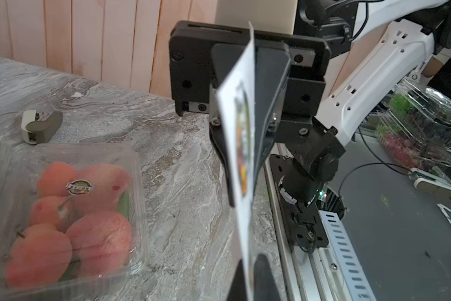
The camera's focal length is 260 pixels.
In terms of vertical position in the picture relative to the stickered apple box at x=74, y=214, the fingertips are further down.
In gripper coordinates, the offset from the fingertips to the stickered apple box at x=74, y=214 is 19.2 centimetres left, 12.8 centimetres down and 14.7 centimetres forward.
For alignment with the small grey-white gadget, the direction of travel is left.
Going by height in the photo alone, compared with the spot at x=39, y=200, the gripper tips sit lower.
